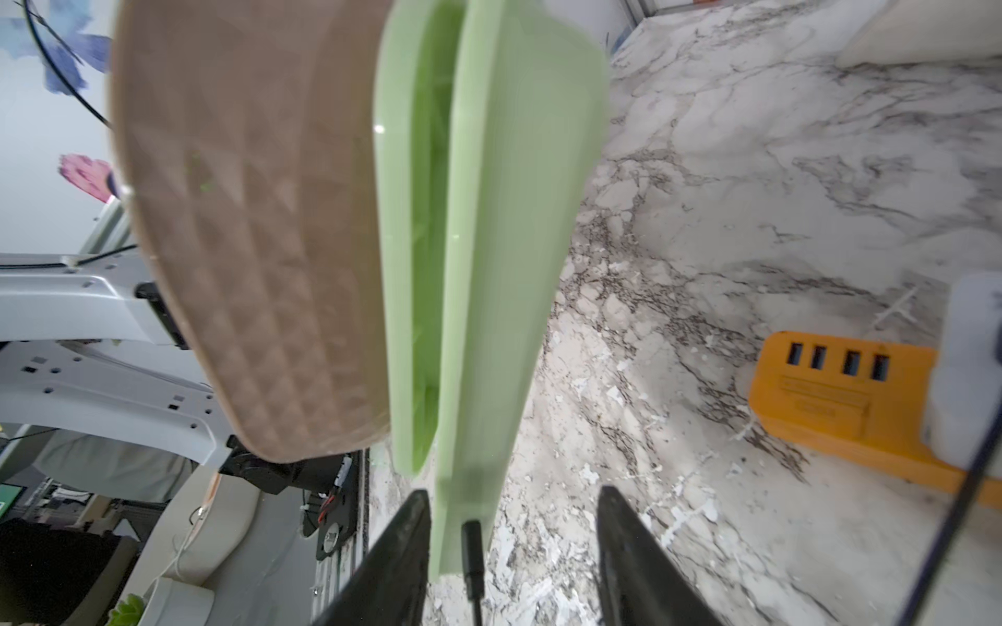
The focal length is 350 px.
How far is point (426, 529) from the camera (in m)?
0.09
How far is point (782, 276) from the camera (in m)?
0.24
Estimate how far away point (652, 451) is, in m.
0.24
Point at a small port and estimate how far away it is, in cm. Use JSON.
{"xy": [850, 368], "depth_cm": 17.1}
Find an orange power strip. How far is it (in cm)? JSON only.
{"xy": [836, 398], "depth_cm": 16.7}
